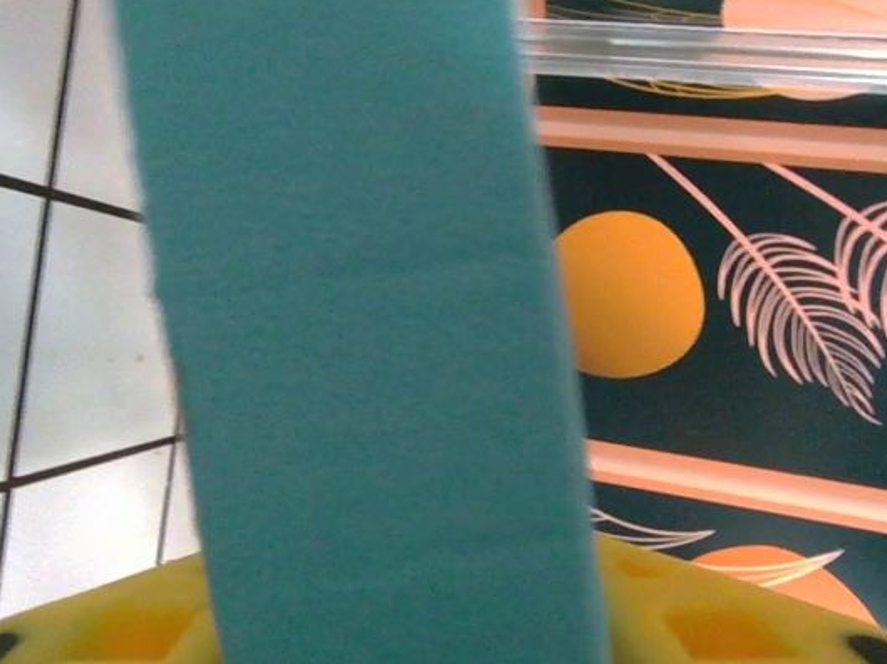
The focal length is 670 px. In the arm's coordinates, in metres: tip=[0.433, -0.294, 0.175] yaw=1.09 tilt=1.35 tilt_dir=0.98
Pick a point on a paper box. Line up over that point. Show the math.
Paper box: at (368, 299)
Spot straight below the gripper: left of the picture
Offset right in the picture ~ -0.017 m (as if seen from straight overhead; perspective puts the point's pixel right of the landing spot)
Offset up in the picture ~ 0.052 m
Picture right, in the arm's axes = (cos(yaw), sin(yaw)) = (cos(1.09), sin(1.09)) = (0.462, 0.887)
Picture up, in the arm's axes = (-sin(yaw), cos(yaw)) = (-0.887, 0.462)
Move = offset right * picture right + offset up * picture up = -0.017 * (0.462, 0.887) + 0.052 * (-0.887, 0.462) = (-0.054, 0.009) m
Goal = tip + move = (0.433, -0.294) + (-0.054, 0.009) = (0.379, -0.285) m
Distance to move = sqrt((-0.054)**2 + 0.009**2) = 0.055 m
Lined up before the move (within 0.02 m)? 0.055 >= 0.02, so no
